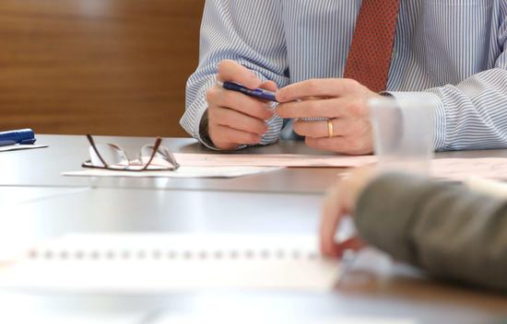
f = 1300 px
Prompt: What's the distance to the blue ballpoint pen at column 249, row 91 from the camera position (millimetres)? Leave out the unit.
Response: 2114

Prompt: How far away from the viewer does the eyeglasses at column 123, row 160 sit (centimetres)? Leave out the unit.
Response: 196.9

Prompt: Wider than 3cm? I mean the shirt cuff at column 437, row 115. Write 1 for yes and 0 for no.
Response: 1

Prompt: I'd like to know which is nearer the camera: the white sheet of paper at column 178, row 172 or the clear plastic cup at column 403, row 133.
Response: clear plastic cup

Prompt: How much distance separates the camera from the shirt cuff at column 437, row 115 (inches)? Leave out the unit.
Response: 84.5

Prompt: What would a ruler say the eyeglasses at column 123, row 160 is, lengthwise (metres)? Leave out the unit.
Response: 0.131

